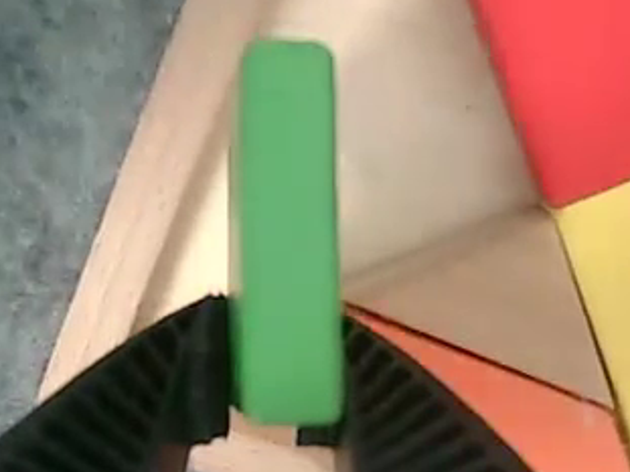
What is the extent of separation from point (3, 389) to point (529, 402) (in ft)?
0.280

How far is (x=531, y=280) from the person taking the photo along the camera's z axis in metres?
0.145

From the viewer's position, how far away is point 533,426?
151 millimetres

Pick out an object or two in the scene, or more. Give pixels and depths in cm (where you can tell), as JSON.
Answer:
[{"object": "orange triangle", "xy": [515, 432]}, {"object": "bare tray floor", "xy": [424, 134], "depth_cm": 14.1}]

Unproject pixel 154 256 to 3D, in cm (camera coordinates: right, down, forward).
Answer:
(-2.5, 0.3, 14.3)

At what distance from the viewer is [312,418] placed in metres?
0.106

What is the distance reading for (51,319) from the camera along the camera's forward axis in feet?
0.488

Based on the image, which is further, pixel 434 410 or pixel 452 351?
pixel 452 351

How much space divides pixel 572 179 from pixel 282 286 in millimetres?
56

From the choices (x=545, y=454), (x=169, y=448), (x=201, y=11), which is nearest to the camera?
(x=169, y=448)

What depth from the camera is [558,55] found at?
0.437ft

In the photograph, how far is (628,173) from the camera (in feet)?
0.453

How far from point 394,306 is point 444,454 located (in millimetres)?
48

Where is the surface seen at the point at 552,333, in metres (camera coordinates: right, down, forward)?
(0.037, 0.015, 0.147)

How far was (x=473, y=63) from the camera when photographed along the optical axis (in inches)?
5.44

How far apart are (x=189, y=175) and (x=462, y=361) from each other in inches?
2.05

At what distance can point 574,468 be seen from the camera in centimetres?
15.4

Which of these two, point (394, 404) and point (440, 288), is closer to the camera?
point (394, 404)
